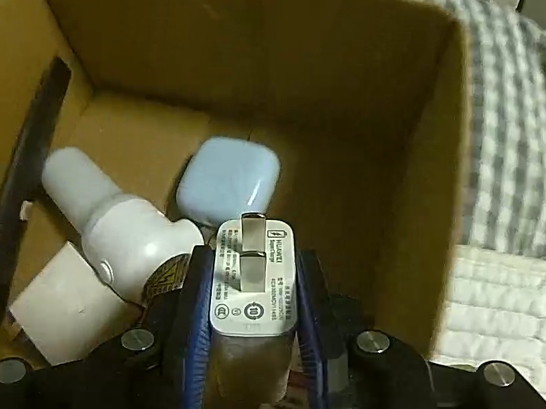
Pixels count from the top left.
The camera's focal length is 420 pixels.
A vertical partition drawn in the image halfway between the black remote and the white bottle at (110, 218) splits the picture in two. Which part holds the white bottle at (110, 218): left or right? right
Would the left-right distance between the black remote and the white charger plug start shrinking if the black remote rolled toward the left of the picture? no
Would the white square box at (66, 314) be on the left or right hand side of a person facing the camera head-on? right
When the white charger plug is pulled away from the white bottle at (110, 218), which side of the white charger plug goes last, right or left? left
